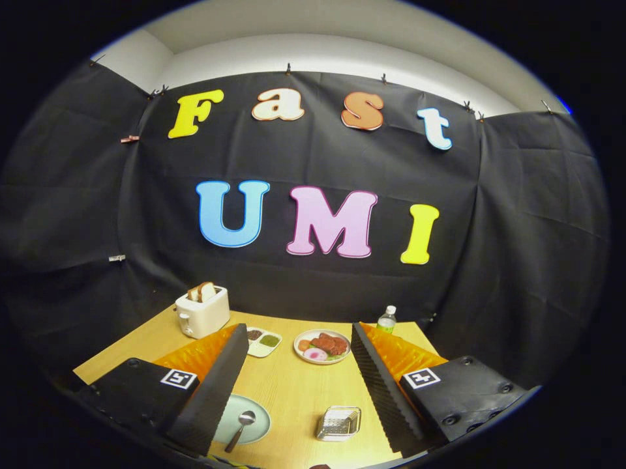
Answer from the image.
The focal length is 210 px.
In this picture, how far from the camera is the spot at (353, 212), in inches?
33.7 in.
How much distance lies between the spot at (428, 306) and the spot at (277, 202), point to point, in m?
0.942 m.
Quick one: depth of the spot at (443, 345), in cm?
84.6 cm.
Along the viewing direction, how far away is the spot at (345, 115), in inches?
31.4 in.
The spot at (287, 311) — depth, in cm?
92.3 cm.
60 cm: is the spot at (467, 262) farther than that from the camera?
Yes.
